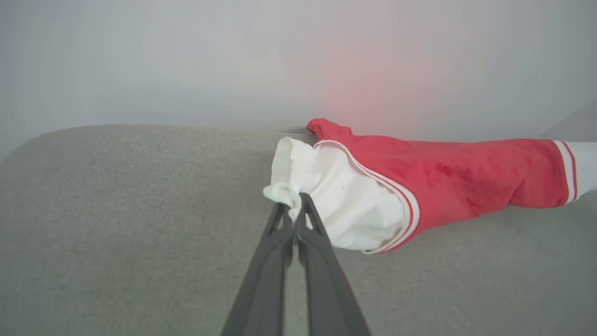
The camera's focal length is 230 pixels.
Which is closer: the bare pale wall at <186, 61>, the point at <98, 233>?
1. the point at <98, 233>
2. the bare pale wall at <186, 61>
1
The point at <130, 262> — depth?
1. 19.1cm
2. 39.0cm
1
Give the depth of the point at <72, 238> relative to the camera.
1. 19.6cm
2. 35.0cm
1
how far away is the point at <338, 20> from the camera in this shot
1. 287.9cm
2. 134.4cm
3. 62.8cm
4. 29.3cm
4
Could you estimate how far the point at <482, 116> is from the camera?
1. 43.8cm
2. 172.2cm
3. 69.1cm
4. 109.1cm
1
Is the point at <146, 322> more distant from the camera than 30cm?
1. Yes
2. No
2
